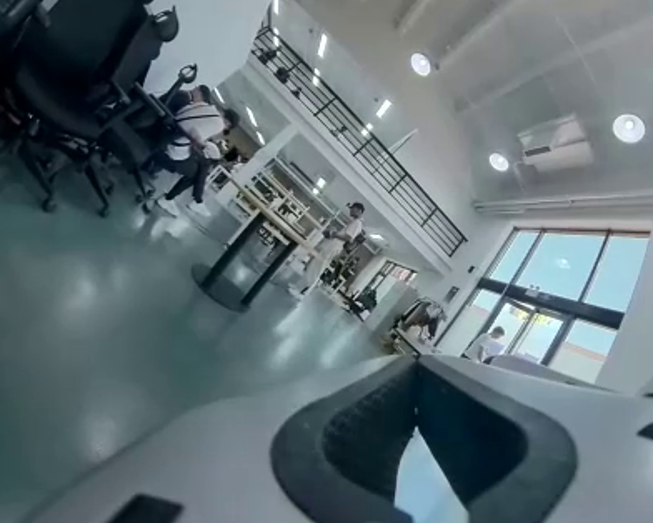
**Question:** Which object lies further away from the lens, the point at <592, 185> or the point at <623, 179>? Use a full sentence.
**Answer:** Comparing how far the point at <592, 185> and the point at <623, 179> are from the camera, the farther is the point at <592, 185>.

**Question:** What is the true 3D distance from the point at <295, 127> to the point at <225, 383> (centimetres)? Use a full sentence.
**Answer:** From the point at <295, 127> to the point at <225, 383> it is 535 centimetres.

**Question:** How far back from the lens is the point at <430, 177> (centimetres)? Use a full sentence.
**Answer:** The point at <430, 177> is at a depth of 627 centimetres.

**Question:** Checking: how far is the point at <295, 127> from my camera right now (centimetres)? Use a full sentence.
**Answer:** The distance from the camera to the point at <295, 127> is 529 centimetres.

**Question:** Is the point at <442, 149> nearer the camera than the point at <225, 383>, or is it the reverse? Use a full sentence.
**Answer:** From the camera's viewpoint, the closer of the point at <442, 149> and the point at <225, 383> is the point at <225, 383>.

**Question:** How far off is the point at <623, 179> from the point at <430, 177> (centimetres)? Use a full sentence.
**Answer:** Measured point to point, the point at <430, 177> and the point at <623, 179> are 490 centimetres apart.

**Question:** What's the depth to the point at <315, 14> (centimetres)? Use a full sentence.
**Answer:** In this image, the depth of the point at <315, 14> is roughly 476 centimetres.

